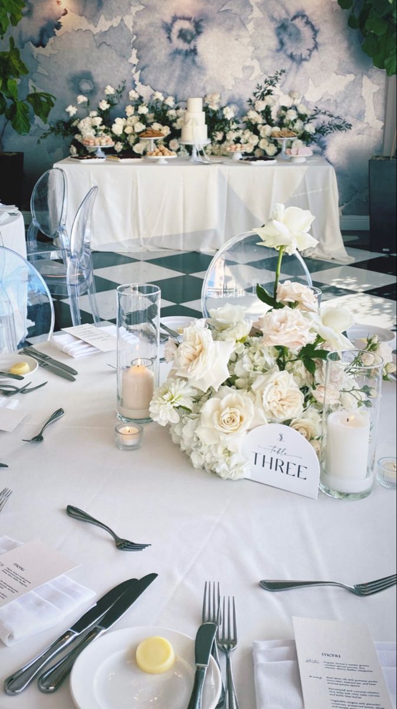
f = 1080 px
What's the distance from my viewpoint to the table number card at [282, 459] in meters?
approx. 1.6 m

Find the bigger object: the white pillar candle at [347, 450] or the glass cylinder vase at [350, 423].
the glass cylinder vase

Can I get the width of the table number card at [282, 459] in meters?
approx. 0.1 m

